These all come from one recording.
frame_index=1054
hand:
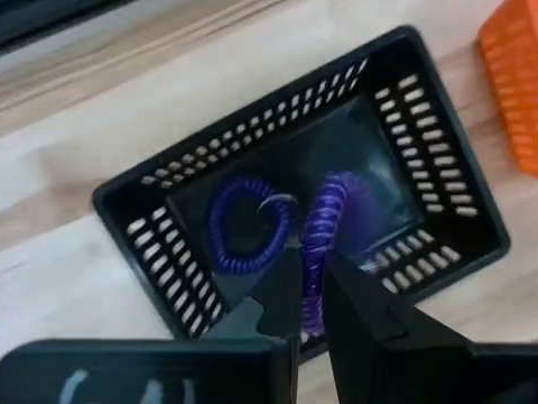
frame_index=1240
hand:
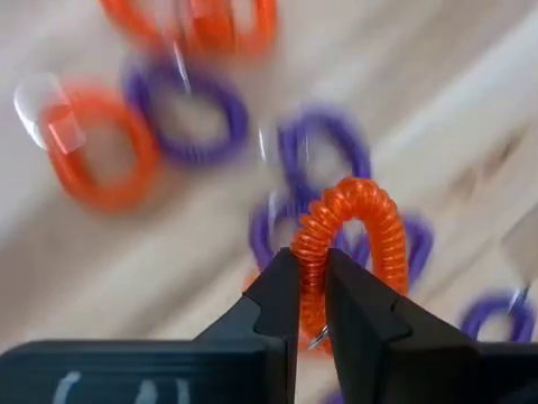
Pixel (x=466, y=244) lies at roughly 203 mm from the camera.
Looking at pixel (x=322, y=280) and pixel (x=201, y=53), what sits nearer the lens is pixel (x=322, y=280).
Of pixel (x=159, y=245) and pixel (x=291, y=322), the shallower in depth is pixel (x=291, y=322).
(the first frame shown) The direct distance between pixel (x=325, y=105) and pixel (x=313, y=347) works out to 124 mm.
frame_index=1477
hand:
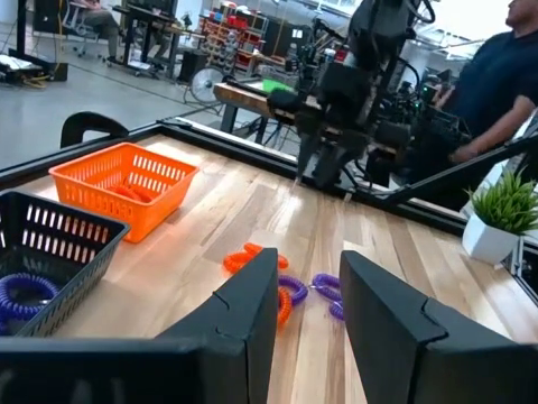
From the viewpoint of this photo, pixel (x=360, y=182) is 773 mm away.
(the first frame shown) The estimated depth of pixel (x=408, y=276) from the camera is 178 mm.
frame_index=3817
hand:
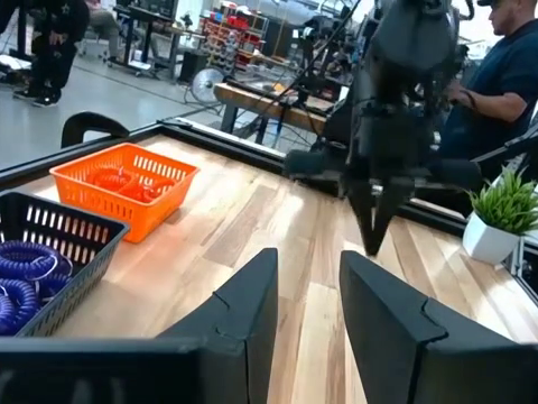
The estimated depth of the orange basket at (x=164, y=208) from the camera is 432 mm.
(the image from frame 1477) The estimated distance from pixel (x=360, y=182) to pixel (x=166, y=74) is 3728 mm.
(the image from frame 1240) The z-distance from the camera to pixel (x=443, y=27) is 186 mm.
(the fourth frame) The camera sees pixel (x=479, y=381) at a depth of 45 mm.
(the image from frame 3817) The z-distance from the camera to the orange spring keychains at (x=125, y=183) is 479 mm.
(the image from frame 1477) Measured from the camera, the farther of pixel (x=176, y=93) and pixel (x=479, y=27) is pixel (x=176, y=93).
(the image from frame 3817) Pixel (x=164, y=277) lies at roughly 361 mm from the camera.
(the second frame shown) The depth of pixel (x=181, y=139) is 170 mm.
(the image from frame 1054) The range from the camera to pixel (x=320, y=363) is 218 mm.
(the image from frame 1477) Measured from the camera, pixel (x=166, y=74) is 3997 mm away.
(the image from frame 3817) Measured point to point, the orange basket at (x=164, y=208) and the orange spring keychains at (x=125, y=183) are 84 mm apart.
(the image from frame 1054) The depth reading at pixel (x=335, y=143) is 207 mm.
